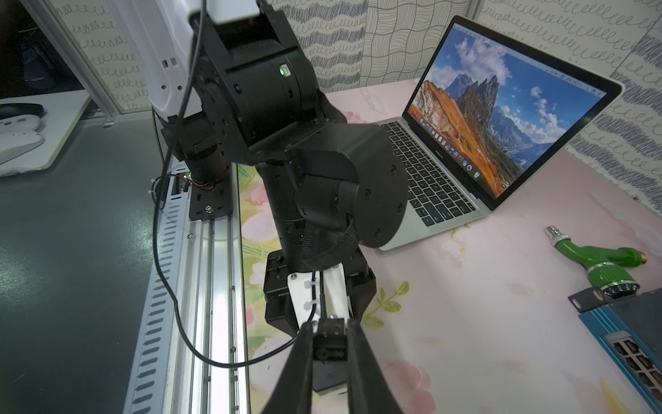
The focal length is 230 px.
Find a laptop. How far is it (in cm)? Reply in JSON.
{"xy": [500, 104], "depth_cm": 38.5}
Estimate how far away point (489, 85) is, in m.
0.40
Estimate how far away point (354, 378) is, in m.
0.07
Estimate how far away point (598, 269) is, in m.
0.32
